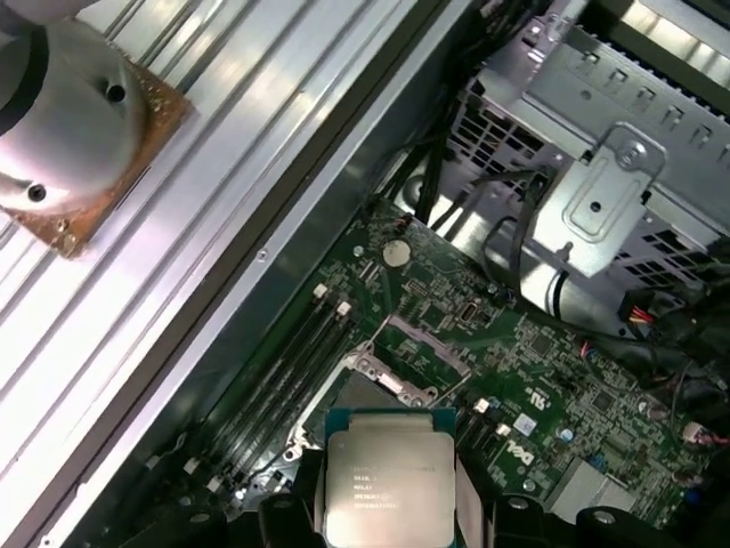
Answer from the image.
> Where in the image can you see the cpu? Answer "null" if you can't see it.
(387, 486)
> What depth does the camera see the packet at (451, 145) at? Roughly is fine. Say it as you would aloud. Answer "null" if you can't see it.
null
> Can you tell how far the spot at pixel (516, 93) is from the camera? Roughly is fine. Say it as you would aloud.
twenty-six centimetres
